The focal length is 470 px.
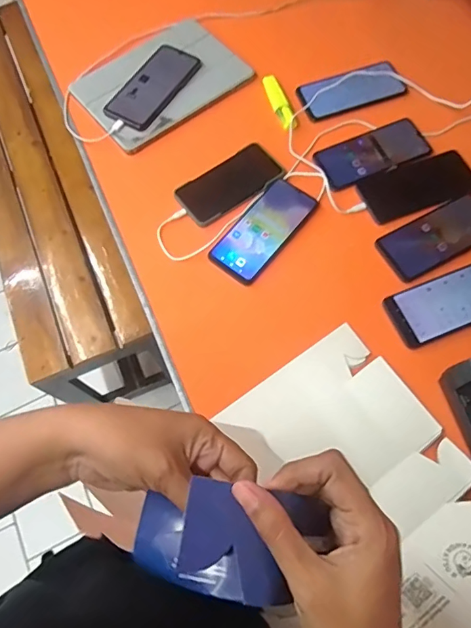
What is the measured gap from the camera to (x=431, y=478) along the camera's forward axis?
510 millimetres

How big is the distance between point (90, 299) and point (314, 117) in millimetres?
587

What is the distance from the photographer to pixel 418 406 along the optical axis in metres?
0.543

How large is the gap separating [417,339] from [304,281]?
15.9 centimetres

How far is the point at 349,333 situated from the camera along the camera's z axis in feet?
1.904

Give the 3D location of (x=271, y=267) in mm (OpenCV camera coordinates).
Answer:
(49, -63, 625)

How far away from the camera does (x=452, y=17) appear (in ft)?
2.652

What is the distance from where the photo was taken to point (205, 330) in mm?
623

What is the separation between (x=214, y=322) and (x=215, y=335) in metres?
0.018

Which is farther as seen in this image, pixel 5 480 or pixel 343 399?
pixel 343 399

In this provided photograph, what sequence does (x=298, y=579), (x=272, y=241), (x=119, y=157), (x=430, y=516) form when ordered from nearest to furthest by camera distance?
(x=298, y=579)
(x=430, y=516)
(x=272, y=241)
(x=119, y=157)

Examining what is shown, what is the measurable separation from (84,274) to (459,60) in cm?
84.5

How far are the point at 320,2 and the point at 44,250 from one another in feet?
2.491

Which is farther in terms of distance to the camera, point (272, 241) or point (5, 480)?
point (272, 241)

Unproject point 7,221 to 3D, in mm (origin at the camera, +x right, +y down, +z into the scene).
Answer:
(-537, -219, 1097)

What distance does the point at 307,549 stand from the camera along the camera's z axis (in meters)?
0.244

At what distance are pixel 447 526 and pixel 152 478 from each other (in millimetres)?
345

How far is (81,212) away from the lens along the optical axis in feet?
3.539

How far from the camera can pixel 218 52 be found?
2.472 feet

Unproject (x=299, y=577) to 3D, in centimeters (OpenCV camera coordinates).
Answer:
(3.3, 13.5, 23.9)

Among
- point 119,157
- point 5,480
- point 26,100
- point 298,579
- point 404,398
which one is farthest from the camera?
point 26,100

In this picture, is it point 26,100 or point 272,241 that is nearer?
point 272,241

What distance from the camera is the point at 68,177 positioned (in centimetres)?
109.0
